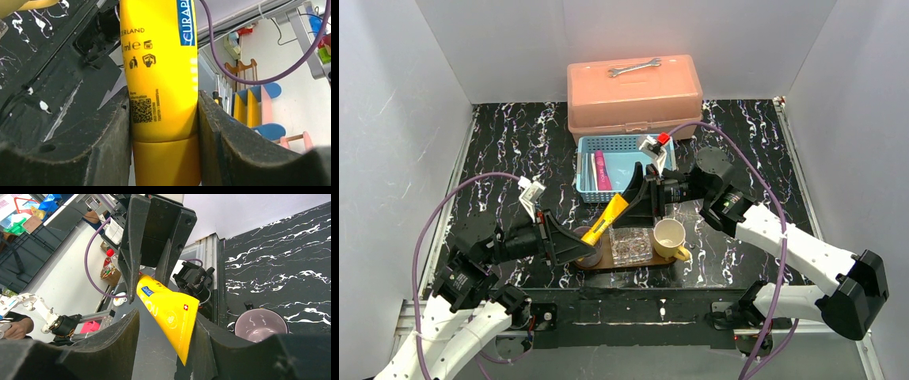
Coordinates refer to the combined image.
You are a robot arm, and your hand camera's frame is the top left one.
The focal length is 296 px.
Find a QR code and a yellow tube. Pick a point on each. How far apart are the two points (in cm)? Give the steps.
QR code: at (142, 109), depth ≈ 12.0 cm
Yellow tube: at (162, 47), depth ≈ 12.0 cm
Gap in the image plane ≈ 2.7 cm
Depth gap = 12.0 − 12.0 = 0.0 cm
Total distance = √(gap in the image plane² + depth gap²) = √(2.7² + 0.0²) = 2.7 cm
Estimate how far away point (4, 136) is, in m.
0.381
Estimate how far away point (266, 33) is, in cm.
368.7
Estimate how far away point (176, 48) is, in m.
0.121
